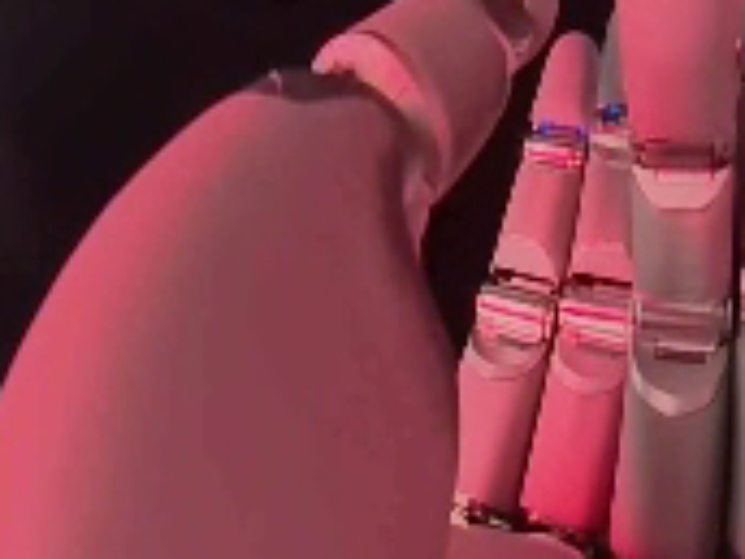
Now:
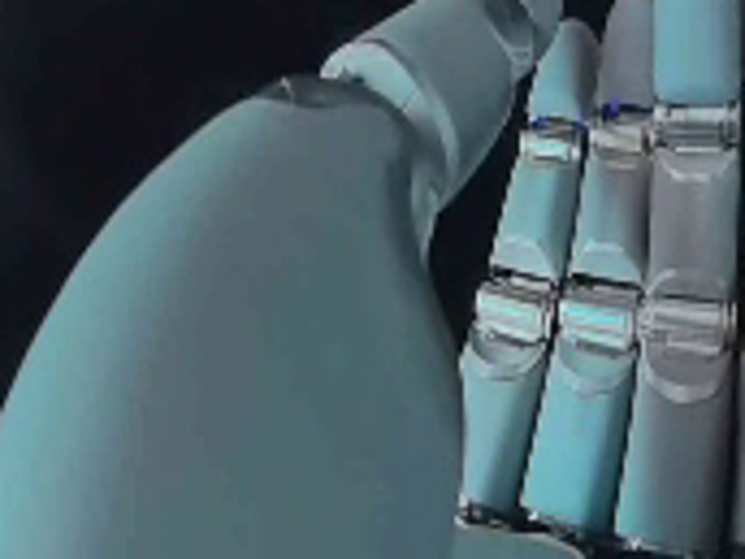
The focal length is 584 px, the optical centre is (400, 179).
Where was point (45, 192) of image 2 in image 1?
[32, 226]
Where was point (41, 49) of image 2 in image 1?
[33, 82]
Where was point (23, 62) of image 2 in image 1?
[15, 93]
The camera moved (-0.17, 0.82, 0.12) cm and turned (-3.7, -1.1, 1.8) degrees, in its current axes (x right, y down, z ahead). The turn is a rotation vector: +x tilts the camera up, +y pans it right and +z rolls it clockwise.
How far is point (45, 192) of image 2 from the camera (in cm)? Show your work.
In image 1: (32, 226)
Lens distortion: too large to triangulate
Depth ~ 82.7 cm
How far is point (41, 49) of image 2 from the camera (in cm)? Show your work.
In image 1: (33, 82)
Lens distortion: too large to triangulate
Depth ~ 94.4 cm
